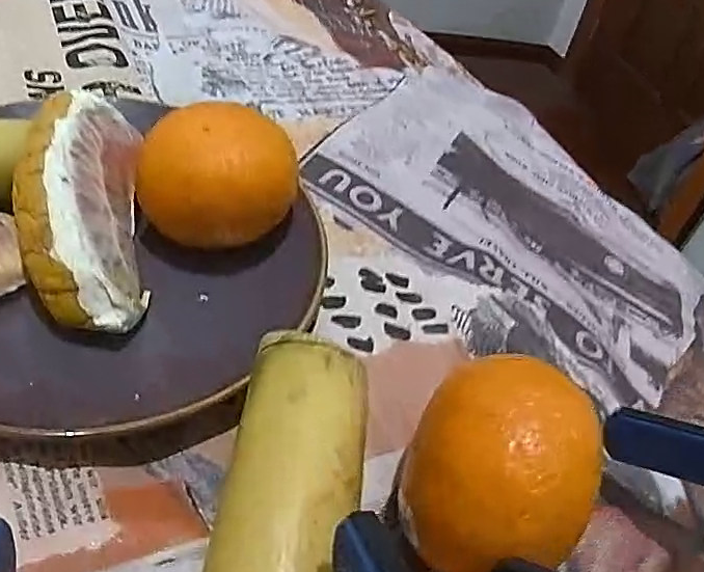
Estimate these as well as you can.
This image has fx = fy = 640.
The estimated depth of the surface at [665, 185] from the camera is 163.1 centimetres.
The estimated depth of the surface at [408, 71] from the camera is 46.1 centimetres.
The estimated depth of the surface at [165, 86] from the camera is 36.8 centimetres.
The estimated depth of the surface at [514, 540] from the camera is 15.0 centimetres.
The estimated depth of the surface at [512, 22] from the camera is 215.6 centimetres.
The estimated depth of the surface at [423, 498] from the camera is 16.1 centimetres.
